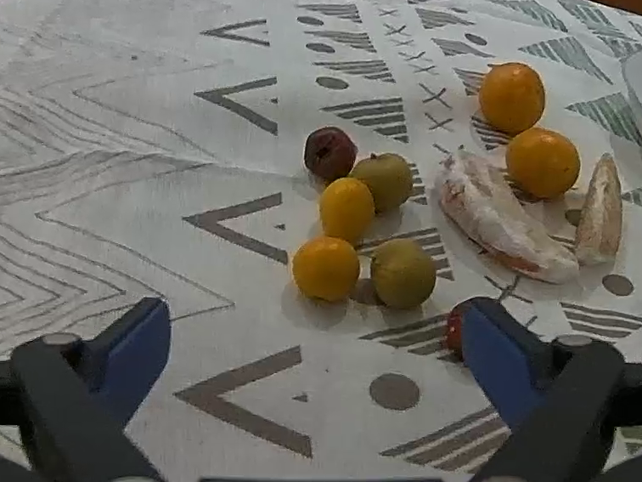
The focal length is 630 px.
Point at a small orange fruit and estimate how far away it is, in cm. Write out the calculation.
Location: (323, 264)
Opposite edges: (291, 269), (359, 269)
Size in pixels = 359 - 291 = 68 px
True size ~ 2.5 cm
Distance = focal length * true size / size in pixels = 630 * 2.5 / 68 = 23.2 cm
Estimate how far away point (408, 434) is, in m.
0.194
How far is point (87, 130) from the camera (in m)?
0.285
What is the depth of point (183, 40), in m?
0.371
